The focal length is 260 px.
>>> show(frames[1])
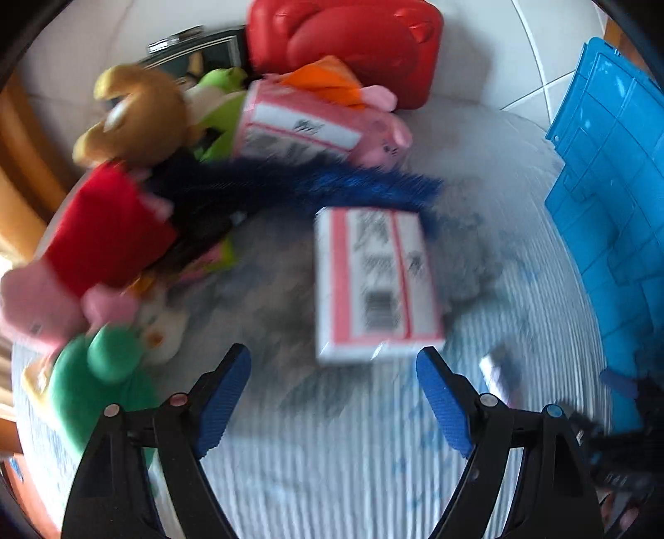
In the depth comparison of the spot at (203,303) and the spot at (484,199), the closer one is the spot at (203,303).
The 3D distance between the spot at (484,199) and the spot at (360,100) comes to 182 millimeters.
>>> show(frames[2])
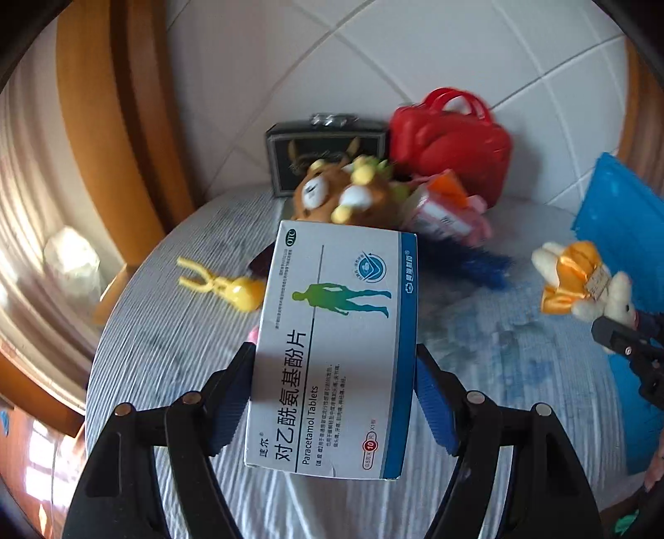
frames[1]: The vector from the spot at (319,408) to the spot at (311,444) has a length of 27 millimeters.
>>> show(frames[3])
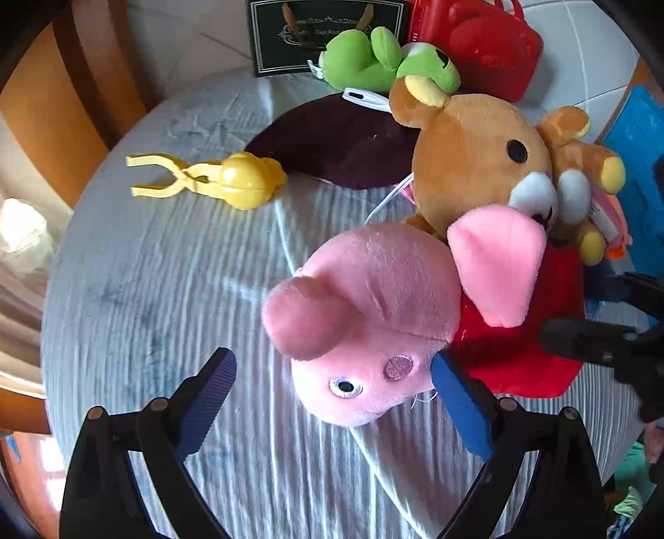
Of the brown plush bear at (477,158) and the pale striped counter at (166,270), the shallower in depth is the brown plush bear.
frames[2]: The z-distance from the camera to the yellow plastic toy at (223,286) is 389 millimeters.
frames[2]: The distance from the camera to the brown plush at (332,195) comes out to 371 millimeters.
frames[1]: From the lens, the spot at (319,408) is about 162 millimeters away.
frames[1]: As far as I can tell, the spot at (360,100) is 214 millimeters from the camera.
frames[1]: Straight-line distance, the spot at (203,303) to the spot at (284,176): 132 millimeters.
